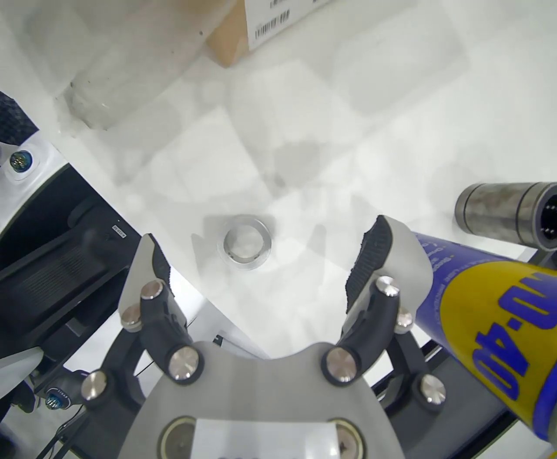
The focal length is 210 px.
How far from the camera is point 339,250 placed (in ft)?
0.670

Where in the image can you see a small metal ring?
(247,242)

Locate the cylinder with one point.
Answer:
(504, 212)

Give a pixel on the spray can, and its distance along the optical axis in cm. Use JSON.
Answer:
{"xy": [479, 313], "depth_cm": 8.6}

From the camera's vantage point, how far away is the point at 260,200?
19.9 cm

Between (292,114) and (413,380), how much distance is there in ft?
0.646

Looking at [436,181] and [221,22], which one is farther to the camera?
[436,181]

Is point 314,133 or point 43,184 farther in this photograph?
point 43,184

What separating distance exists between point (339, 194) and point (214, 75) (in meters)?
0.157

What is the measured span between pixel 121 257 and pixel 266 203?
0.521 meters

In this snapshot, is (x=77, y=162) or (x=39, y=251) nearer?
(x=77, y=162)

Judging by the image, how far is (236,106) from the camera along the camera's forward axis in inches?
7.35

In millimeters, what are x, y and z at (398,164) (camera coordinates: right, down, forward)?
(126, -56, 193)

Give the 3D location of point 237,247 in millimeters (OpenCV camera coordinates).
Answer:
(-29, 25, 204)

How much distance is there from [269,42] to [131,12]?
0.128 meters

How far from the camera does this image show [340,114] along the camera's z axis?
0.187 metres

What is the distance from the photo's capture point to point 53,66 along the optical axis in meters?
0.178

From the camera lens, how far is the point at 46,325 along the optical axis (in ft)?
1.357

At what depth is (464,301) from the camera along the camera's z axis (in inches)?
3.77

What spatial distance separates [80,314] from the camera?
1.797 feet
